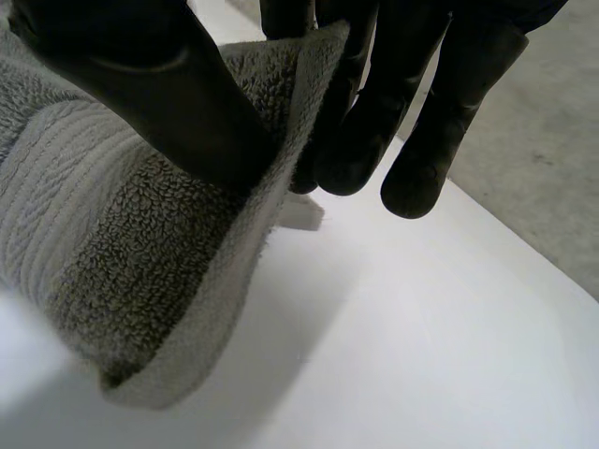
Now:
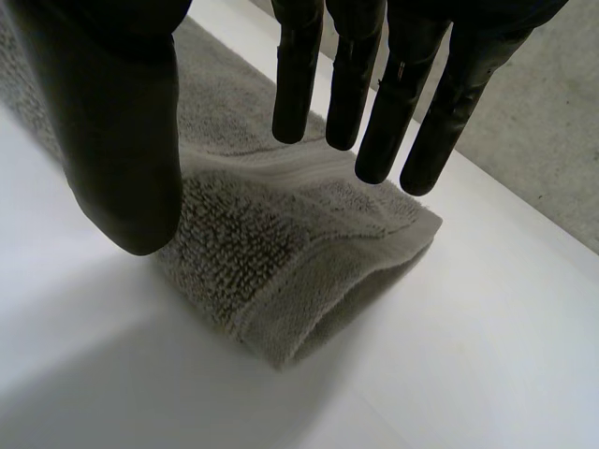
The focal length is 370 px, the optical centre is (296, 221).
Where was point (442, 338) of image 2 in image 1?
[379, 370]
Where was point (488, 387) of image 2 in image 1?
[414, 411]
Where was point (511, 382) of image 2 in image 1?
[435, 402]
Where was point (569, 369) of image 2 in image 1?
[486, 380]
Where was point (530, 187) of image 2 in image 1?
[477, 185]
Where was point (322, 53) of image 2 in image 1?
hidden
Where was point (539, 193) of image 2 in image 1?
[485, 190]
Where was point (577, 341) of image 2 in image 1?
[498, 350]
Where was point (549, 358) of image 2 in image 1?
[471, 372]
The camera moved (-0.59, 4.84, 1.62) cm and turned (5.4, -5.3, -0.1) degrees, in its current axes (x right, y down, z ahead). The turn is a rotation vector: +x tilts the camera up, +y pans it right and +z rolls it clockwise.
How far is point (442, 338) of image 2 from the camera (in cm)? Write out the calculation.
In image 1: (379, 370)
Lens distortion: small
With the camera's turn undone = (379, 370) rotated by (-5.4, 5.3, 0.1) degrees = (420, 417)
Shift in y = 417 - 338 = 79 px
Pixels from centre = 417 - 221 = 196 px
Depth = (focal length * move down - pixels from centre * move ahead) / shift = (370 * 4.84 - 196 * 1.62) / 79 = (1790.8 - 317.52) / 79 = 1473.28 / 79 = 18.6 cm
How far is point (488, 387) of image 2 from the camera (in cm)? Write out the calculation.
In image 1: (414, 411)
Lens distortion: small
With the camera's turn undone = (414, 411) rotated by (-5.4, 5.3, 0.1) degrees = (461, 466)
Shift in y = 466 - 387 = 79 px
Pixels from centre = 466 - 221 = 245 px
Depth = (focal length * move down - pixels from centre * move ahead) / shift = (370 * 4.84 - 245 * 1.62) / 79 = (1790.8 - 396.9) / 79 = 1393.9 / 79 = 17.6 cm
